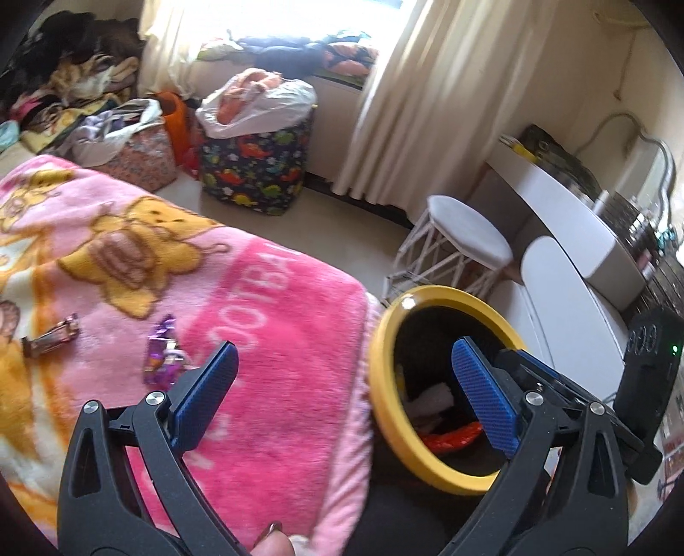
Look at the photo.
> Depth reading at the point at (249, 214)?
The depth is 45.3 inches.
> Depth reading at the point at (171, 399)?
The depth is 2.6 inches.
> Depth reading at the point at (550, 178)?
The depth is 24.9 inches.
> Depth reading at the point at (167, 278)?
The depth is 9.4 inches.
